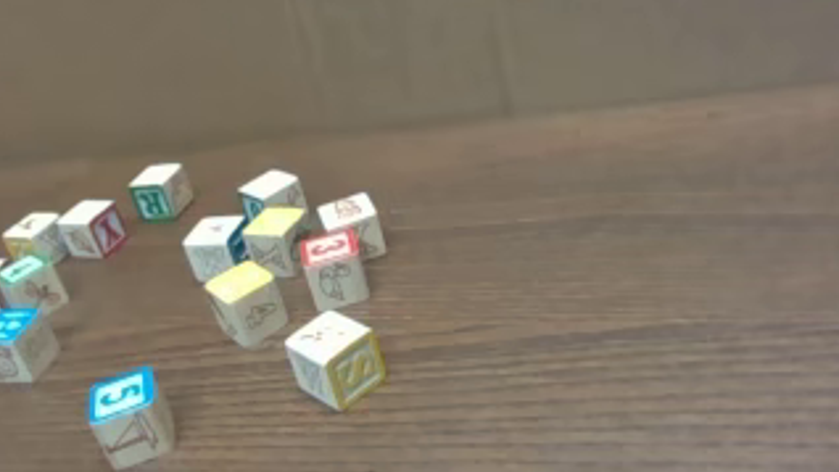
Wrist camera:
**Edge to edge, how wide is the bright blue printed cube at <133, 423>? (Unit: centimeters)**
Roughly 3.4 centimeters

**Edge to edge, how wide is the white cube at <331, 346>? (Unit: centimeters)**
Roughly 4.2 centimeters

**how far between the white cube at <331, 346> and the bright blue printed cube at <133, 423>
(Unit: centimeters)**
Roughly 9.7 centimeters

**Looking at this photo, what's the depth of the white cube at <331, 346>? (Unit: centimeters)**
Roughly 39.0 centimeters

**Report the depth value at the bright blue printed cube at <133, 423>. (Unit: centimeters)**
Roughly 39.0 centimeters

